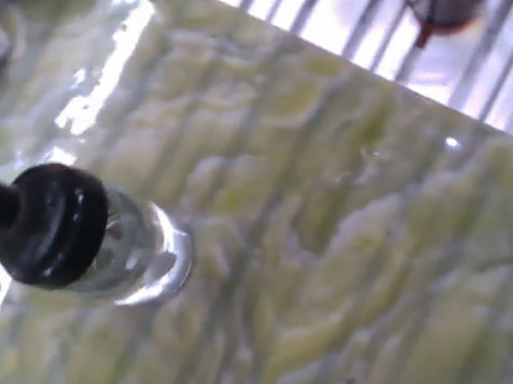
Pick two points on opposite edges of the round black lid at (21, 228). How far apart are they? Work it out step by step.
Actual size ≈ 4.5 cm
Endpoints: (21, 174), (21, 281)
Size in the image = 281 − 174 = 107 px
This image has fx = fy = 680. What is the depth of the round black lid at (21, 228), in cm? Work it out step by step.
Depth = focal length × actual size ÷ size in the image = 680 × 4.5 ÷ 107 = 28.6 cm
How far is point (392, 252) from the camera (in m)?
0.434
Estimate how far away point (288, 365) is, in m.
0.431
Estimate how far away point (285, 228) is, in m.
0.434
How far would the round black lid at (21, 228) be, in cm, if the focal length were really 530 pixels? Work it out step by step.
Depth = focal length × actual size ÷ size in the image = 530 × 4.5 ÷ 107 = 22.3 cm
